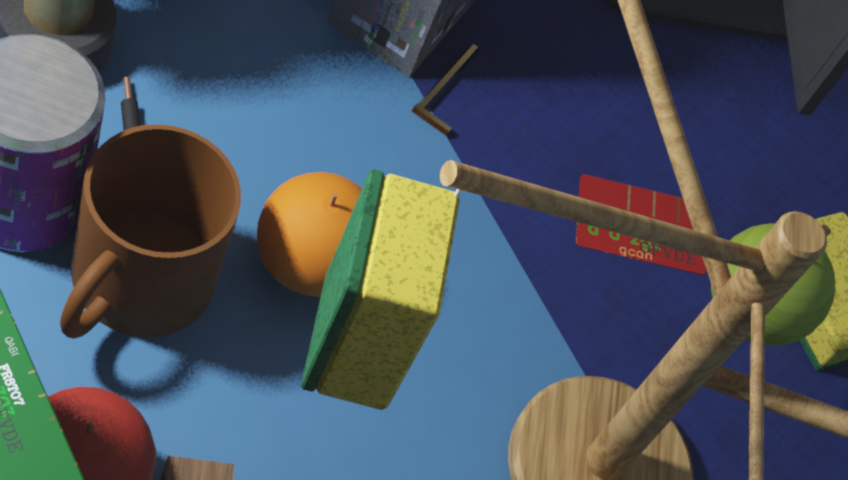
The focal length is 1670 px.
Seen from the camera, the hex key seen at (x=440, y=88) lies at a depth of 1061 millimetres.
Seen from the camera, the mug seen at (x=156, y=213) lies at a depth of 965 millimetres.
Seen from the camera, the sponge seen at (x=381, y=290) lies at a depth of 623 millimetres.
To fit around the mug seen at (x=156, y=213), the fingers should spread 79 millimetres.
Measured in 3D, the distance from the hex key seen at (x=440, y=88) to the sponge seen at (x=381, y=290) is 454 millimetres.
The overall length of the mug seen at (x=156, y=213) works out to 119 millimetres.
